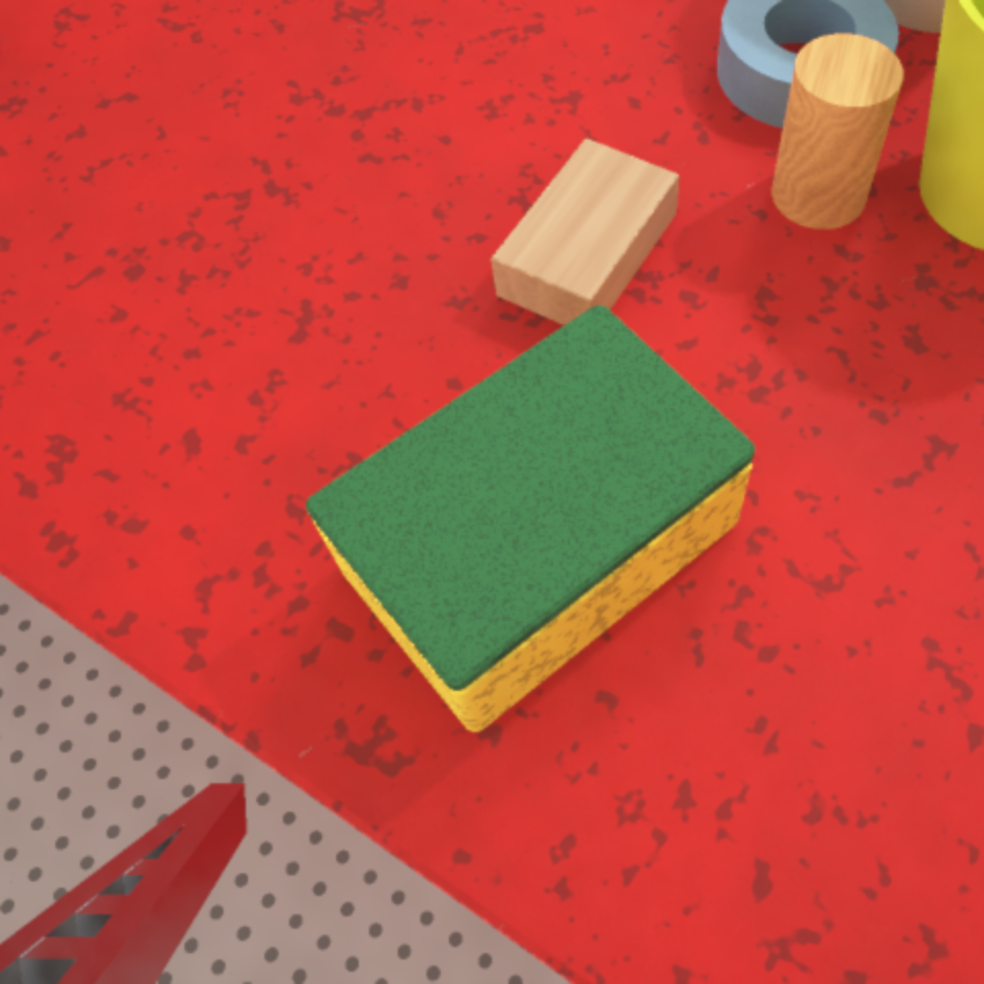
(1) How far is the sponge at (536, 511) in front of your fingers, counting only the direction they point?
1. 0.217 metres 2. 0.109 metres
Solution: 2
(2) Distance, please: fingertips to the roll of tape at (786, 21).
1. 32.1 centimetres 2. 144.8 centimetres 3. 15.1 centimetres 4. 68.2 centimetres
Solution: 1
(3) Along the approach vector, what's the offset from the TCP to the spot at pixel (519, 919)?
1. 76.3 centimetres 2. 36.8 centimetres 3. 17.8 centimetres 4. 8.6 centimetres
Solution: 4
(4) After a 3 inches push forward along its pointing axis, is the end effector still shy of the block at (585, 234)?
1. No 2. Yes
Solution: 2
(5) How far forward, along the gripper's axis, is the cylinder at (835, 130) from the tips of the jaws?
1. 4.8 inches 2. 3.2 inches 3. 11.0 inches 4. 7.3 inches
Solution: 4
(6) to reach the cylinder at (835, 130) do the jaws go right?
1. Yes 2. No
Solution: 1
